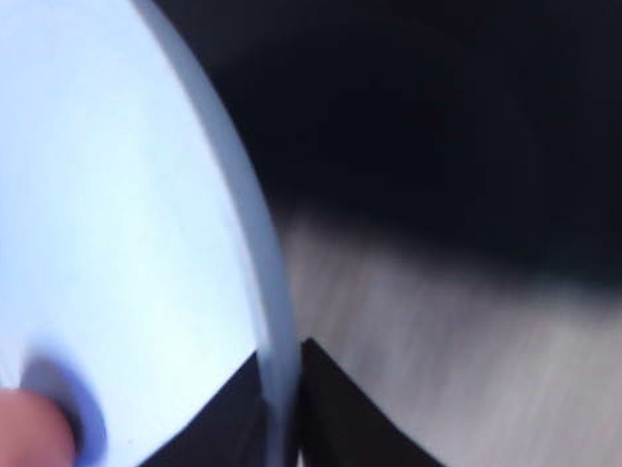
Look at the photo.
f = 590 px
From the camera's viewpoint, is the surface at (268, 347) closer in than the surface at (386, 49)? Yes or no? Yes.
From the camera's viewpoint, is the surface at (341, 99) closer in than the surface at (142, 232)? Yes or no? No.
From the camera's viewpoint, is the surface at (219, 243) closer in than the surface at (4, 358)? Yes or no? Yes.
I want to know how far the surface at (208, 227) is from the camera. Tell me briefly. It's 125 mm away.
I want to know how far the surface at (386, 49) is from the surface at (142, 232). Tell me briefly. Approximately 86 mm.
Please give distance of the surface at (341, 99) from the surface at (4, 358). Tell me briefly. I get 143 mm.
